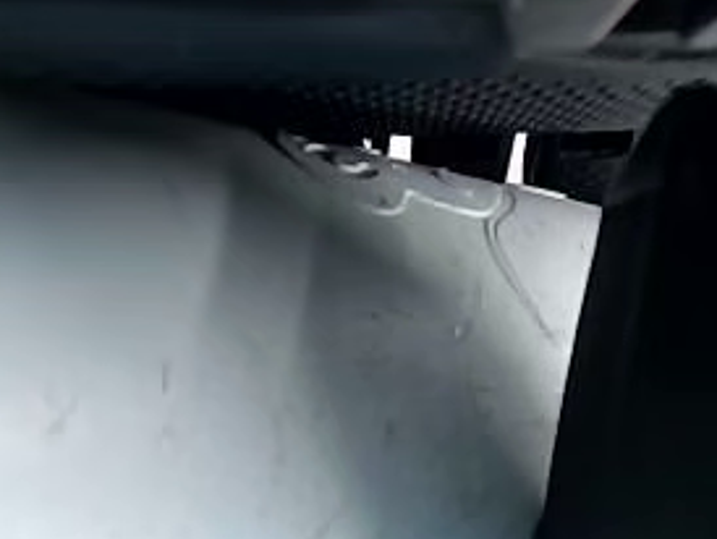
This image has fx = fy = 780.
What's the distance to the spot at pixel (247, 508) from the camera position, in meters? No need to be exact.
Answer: 0.06 m.
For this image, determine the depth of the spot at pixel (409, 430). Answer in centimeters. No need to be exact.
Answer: 7 cm.
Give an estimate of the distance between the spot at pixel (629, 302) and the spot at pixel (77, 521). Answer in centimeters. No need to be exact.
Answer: 4 cm.
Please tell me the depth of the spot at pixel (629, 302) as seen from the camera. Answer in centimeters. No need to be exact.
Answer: 6 cm.
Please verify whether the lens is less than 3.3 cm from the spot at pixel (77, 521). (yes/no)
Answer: No.
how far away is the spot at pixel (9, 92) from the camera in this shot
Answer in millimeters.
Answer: 68 mm.
